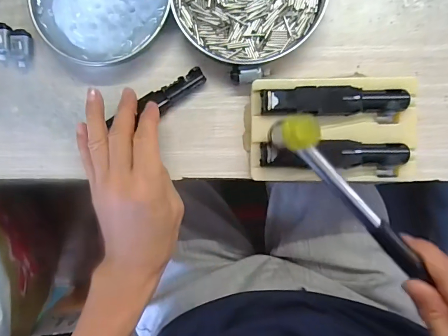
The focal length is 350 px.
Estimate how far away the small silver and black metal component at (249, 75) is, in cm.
31.3
